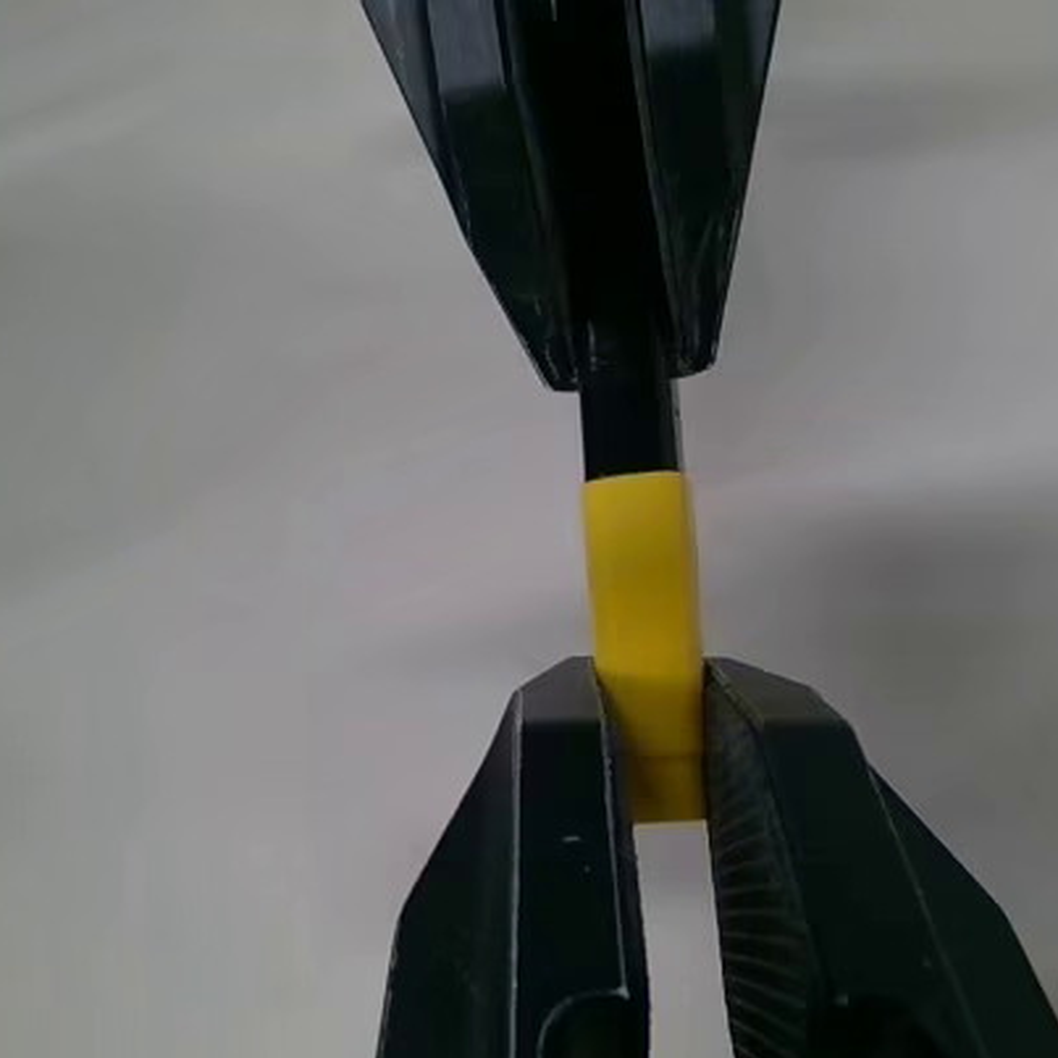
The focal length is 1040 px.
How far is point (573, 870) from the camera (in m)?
0.066
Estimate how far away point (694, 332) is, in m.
0.101
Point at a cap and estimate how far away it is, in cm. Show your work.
Pixel: (636, 581)
Edge pixels: (635, 474), (658, 820)
Size in pixels = √((658 − 635)² + (820 − 474)²) = 347 px
True size ≈ 3.1 cm
Distance from the camera = focal length × true size ÷ size in pixels = 1040 × 3.1 ÷ 347 = 9.3 cm
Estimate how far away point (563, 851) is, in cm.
6.7
